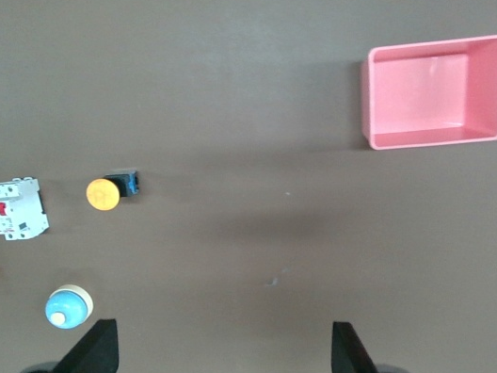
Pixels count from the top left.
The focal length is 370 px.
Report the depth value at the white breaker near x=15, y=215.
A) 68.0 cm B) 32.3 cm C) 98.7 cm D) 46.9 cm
D
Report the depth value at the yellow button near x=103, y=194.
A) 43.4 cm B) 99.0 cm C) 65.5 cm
A
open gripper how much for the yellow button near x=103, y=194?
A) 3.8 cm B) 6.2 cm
A
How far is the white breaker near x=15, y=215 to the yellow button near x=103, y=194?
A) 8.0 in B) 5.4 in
B
